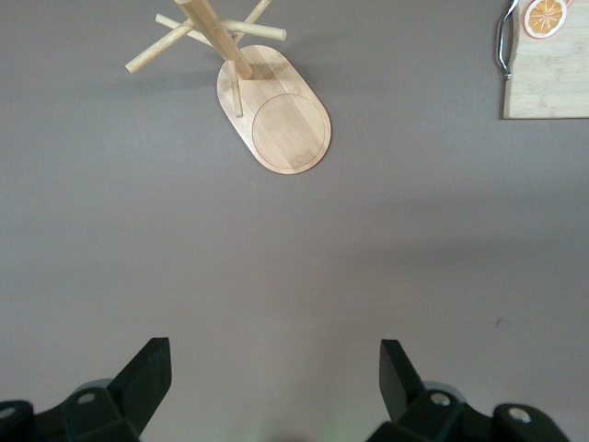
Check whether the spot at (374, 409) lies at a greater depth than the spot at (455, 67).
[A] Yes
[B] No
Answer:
A
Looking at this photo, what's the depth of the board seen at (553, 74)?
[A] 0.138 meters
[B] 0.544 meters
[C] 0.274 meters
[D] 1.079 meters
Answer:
B
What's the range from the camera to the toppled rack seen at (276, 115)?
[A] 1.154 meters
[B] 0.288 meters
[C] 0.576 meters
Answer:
C
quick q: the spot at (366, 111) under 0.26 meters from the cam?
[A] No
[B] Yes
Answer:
A
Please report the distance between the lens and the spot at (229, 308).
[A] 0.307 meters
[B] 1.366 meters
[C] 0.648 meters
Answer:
C
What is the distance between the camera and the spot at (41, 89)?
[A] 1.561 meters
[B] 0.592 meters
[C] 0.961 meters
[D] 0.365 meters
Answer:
B
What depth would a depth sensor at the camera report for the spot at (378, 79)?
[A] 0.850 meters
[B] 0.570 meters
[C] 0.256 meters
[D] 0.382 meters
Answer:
B
